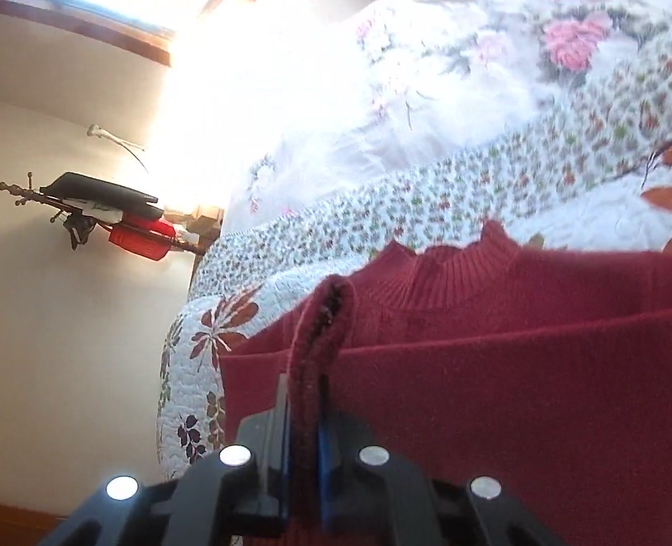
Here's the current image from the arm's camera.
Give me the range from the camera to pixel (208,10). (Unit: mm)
About 1522 millimeters
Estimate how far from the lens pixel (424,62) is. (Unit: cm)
About 69.6 centimeters
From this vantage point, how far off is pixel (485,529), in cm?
About 5.4 centimeters
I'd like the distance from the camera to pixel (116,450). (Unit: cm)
About 191.2 centimeters
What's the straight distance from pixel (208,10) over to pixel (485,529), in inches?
About 87.4 inches
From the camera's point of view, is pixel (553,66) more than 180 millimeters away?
Yes
